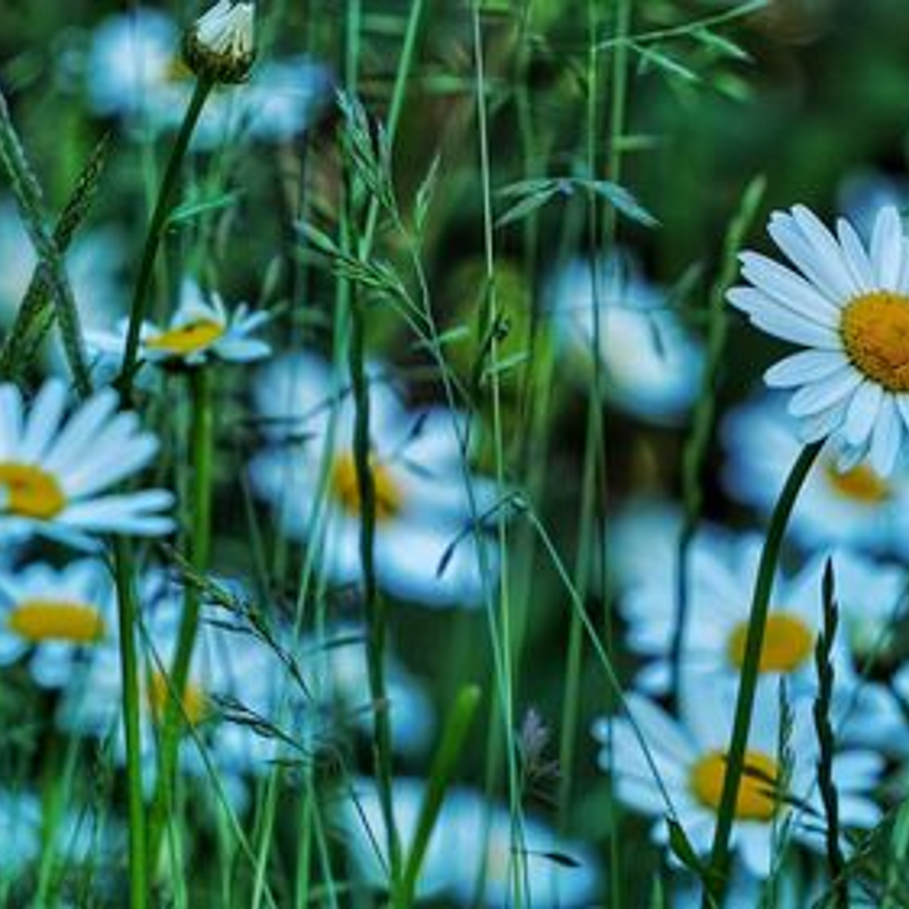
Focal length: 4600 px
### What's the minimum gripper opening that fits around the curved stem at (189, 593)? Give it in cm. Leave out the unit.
0.3

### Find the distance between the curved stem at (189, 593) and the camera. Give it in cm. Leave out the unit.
71.5

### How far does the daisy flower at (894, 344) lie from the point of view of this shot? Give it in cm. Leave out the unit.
66.1

